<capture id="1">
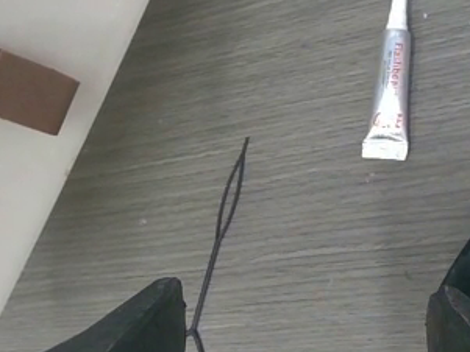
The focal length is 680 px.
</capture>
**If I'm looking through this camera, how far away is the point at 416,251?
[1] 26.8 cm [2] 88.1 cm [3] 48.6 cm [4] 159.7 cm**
1

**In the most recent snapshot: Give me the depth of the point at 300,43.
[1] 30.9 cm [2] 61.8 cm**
1

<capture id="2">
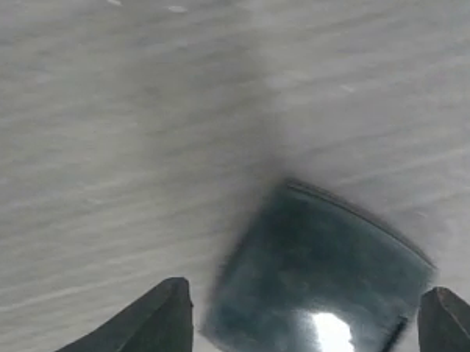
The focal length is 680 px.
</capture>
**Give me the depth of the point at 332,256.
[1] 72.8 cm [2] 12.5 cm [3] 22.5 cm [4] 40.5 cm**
3

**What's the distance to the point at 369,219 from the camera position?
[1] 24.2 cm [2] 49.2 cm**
1

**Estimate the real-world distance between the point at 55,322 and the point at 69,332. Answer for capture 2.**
0.6 cm

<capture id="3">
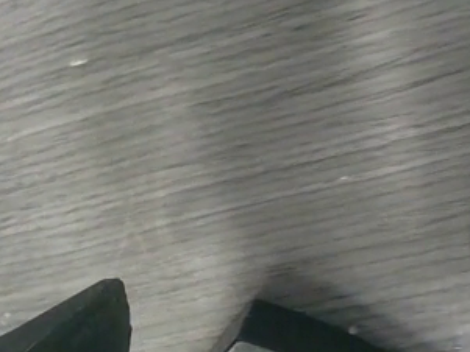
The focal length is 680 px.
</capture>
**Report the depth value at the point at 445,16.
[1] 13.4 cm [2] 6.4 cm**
1

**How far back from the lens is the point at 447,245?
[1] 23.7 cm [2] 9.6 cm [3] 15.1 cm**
3

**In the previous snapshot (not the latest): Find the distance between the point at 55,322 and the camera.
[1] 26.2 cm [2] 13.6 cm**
1

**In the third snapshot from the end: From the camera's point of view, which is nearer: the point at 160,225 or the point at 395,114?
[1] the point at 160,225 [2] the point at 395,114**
2

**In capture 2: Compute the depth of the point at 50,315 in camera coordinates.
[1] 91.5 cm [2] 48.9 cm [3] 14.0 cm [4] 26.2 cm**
4

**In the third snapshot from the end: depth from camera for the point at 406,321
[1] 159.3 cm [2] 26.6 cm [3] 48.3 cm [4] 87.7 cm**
2

